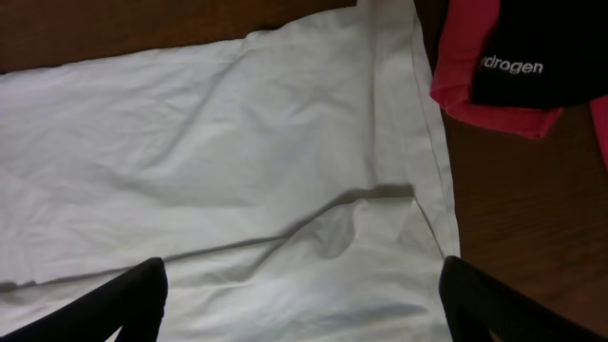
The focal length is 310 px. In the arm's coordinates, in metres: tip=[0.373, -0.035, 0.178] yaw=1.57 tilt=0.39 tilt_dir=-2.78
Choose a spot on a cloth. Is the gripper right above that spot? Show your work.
Cloth: at (471, 19)
Where the gripper would land: (331, 195)
Error right in the image ≈ 0.107 m
Error up in the image ≈ 0.142 m
Image right, in the arm's axes = (cos(yaw), sin(yaw)) = (cos(1.57), sin(1.57)) = (0.001, 1.000)
Image up, in the arm's axes = (-sin(yaw), cos(yaw)) = (-1.000, 0.001)
Move = error right × image right + error up × image up = 0.107 × (0.001, 1.000) + 0.142 × (-1.000, 0.001) = (-0.142, 0.107) m
Target = tip + move = (0.373, -0.035) + (-0.142, 0.107) = (0.231, 0.072) m
Distance to move = √((-0.142)² + 0.107²) = 0.178 m
Lined up (within 0.02 m)? 0.178 ≥ 0.02, so no
